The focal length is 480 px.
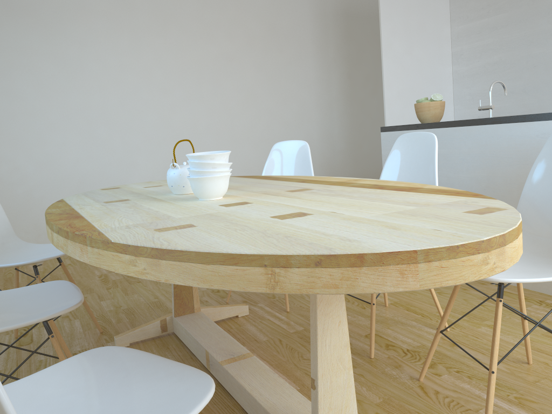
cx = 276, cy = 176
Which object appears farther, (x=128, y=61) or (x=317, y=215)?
(x=128, y=61)

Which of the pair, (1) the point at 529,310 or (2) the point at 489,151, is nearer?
(1) the point at 529,310

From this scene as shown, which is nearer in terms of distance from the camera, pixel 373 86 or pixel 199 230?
pixel 199 230

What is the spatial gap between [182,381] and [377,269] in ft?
1.45

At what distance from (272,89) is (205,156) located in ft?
13.7

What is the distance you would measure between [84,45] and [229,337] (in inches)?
143

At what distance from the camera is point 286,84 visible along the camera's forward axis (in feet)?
18.7

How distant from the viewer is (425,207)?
3.70 feet

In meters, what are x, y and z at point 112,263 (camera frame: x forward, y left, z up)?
(1.00, 0.34, -0.18)

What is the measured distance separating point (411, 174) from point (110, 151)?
3.37 m

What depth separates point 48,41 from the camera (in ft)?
14.6

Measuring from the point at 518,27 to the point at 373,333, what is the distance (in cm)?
367

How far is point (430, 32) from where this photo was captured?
4.93 metres

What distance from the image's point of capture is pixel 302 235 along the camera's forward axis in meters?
0.91

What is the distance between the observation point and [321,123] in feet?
19.5

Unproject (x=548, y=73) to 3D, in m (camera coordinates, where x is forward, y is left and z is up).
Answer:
(4.20, -2.40, 0.91)

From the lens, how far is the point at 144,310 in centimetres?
271

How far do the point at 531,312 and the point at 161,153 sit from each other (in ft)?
12.3

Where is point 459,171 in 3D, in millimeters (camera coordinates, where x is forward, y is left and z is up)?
(2939, -1127, 32)

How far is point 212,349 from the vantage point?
1.90 metres

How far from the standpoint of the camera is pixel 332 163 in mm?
6049

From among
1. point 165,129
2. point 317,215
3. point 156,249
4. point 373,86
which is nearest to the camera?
point 156,249

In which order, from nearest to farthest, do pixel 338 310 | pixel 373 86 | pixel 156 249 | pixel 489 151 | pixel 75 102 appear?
1. pixel 156 249
2. pixel 338 310
3. pixel 489 151
4. pixel 75 102
5. pixel 373 86
